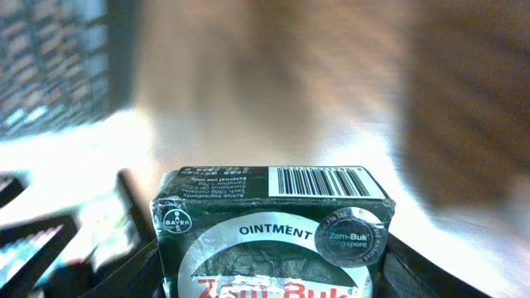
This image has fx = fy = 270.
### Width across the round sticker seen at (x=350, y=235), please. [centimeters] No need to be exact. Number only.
2

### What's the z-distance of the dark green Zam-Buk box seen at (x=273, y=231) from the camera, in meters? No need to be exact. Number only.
0.07

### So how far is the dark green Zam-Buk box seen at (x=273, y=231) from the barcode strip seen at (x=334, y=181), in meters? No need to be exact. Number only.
0.02

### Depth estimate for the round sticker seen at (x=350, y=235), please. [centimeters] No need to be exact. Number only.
7

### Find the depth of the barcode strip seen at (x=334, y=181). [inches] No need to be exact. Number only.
3

